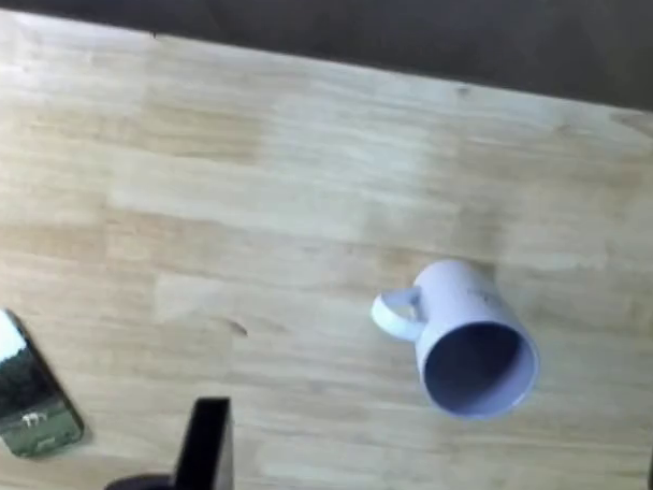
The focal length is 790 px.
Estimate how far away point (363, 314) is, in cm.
68.4
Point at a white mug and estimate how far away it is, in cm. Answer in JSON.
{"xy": [463, 312], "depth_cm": 56.0}
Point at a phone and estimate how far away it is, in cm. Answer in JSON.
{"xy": [11, 382], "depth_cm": 70.7}
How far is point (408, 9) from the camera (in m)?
1.25
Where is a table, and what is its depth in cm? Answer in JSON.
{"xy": [295, 191], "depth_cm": 62.9}
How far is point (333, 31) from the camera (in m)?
1.27
